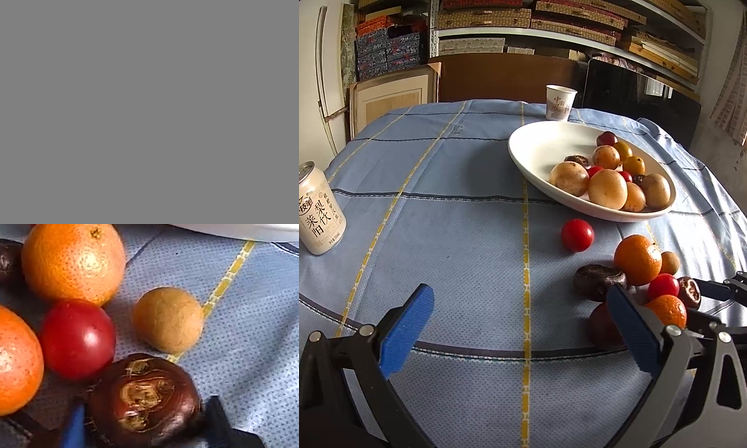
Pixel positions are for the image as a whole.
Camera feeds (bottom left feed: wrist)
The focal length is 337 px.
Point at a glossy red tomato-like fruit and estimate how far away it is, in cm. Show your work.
Pixel: (78, 339)
Endpoints: (71, 380), (83, 302)
Span in the image = √((83 - 71)² + (380 - 302)²) = 79 px
Physical span ≈ 3.0 cm
Distance = focal length × physical span / span in the image = 337 × 3.0 / 79 = 12.8 cm
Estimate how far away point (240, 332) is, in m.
0.155
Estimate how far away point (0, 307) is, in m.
0.114
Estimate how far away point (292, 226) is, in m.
0.148
